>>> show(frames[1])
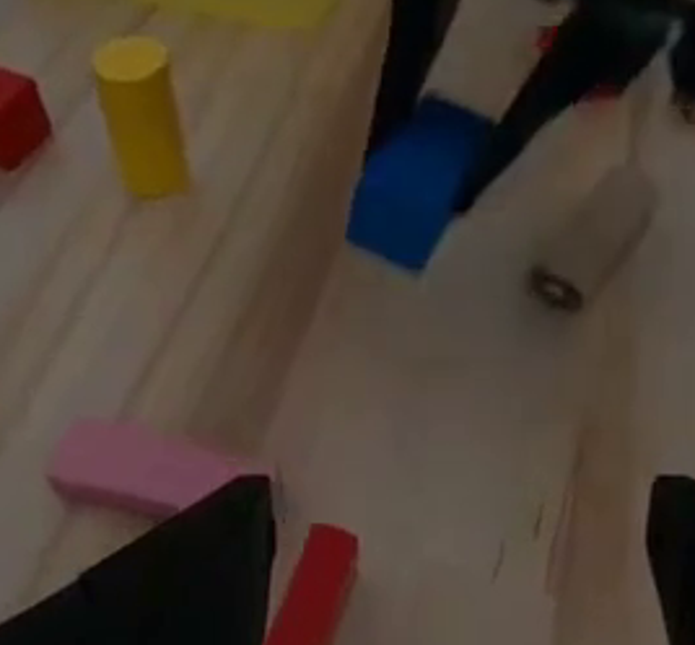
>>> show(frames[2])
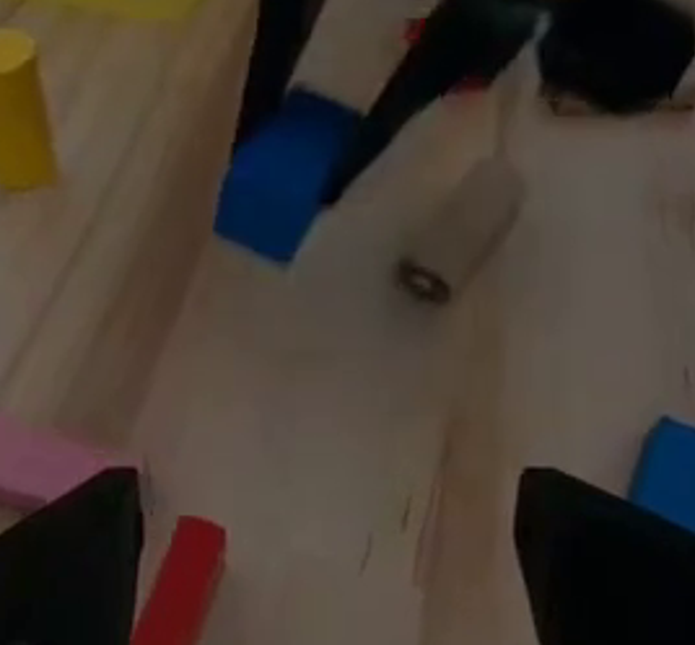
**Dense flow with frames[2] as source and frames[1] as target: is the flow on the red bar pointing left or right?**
right

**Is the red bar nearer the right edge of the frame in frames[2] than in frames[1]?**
no

